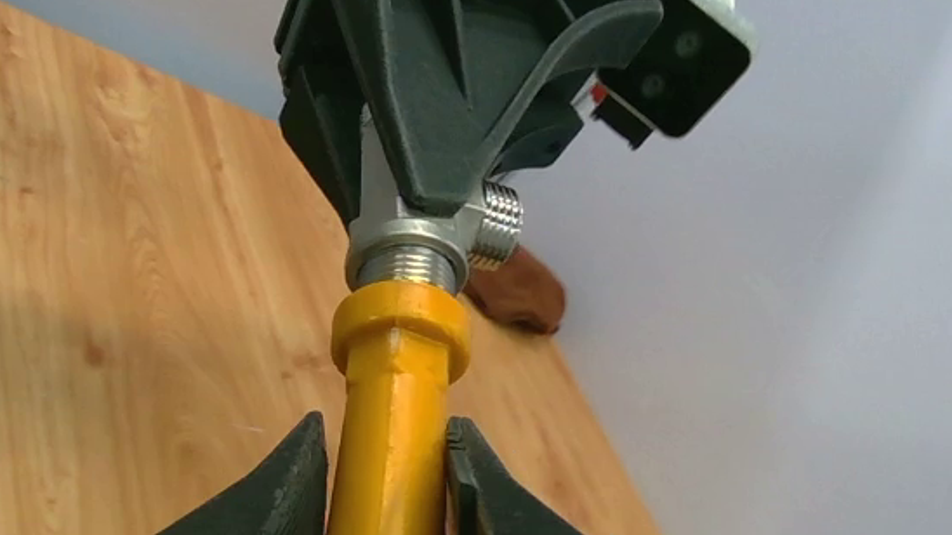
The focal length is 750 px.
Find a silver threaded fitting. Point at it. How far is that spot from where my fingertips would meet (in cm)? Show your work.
Where the fingertips would meet: pixel (392, 436), depth ~ 14.9 cm
Silver threaded fitting: pixel (497, 233), depth ~ 16.8 cm
Forward = object depth - fingertip depth = 16.8 - 14.9 = 1.9 cm
Right of the fingertips ~ 2.3 cm
Down from the fingertips ~ -4.3 cm
Straight-line distance = sqrt(forward**2 + right**2 + down**2) = sqrt(1.9**2 + 2.3**2 + (-4.3)**2) = 5.2 cm
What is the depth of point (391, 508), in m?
0.12
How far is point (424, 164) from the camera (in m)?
0.16
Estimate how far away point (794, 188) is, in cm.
75.5
